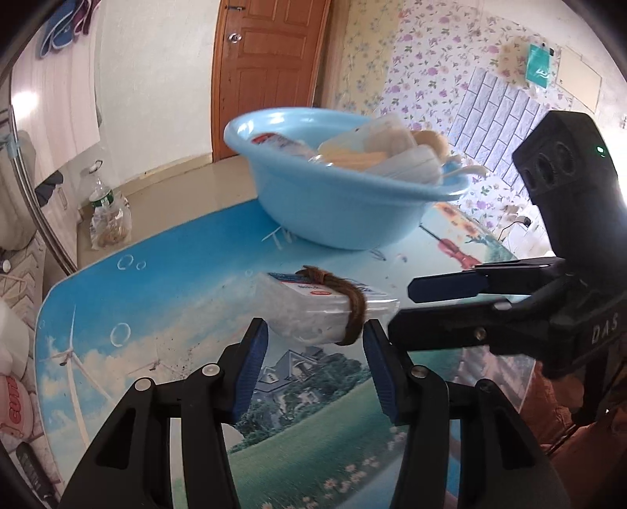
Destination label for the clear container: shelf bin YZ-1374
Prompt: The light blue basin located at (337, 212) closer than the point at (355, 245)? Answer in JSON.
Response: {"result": true}

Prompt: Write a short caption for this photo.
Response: A gripper reaches toward a clear plastic container tied with a brown band on a table with a printed landscape.

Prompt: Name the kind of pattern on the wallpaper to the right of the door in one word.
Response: Floral

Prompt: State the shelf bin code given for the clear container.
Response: The clear container should go to shelf bin YZ-1374.

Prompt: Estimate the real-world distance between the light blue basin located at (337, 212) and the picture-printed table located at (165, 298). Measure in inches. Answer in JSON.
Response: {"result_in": 6.1}

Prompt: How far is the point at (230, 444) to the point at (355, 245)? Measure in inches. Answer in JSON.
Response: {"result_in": 7.3}

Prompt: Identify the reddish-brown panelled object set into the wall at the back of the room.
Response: It is a closed door with a metal handle.

